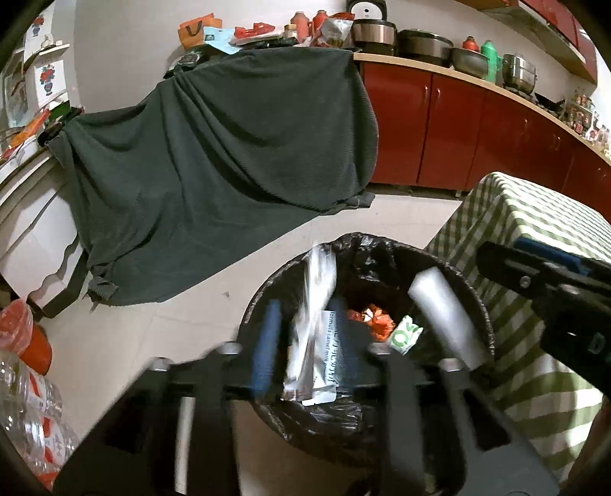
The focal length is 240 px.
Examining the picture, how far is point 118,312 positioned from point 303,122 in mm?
1215

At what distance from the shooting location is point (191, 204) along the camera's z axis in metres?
1.08

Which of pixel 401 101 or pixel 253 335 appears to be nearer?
pixel 253 335

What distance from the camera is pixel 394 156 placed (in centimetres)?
110.3

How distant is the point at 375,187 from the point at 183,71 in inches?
50.70

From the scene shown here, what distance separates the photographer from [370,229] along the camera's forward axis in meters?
1.08

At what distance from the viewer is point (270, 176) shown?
115.0 cm

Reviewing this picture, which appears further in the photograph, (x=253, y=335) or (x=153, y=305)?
(x=153, y=305)

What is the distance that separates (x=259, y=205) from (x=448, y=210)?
1.07 m

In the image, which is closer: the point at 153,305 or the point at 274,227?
the point at 153,305

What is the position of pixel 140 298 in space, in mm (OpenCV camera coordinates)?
(-716, 225, 819)

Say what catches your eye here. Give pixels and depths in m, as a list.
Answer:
- silvery sachet (313, 336): 0.099 m

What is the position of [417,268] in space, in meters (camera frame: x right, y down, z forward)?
(0.124, 0.024, 0.241)

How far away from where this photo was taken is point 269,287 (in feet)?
0.75

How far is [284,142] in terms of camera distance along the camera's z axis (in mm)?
1057

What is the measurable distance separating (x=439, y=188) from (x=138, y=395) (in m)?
1.47

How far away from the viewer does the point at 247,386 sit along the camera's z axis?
0.204 ft

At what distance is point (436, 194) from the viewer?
50.87 inches
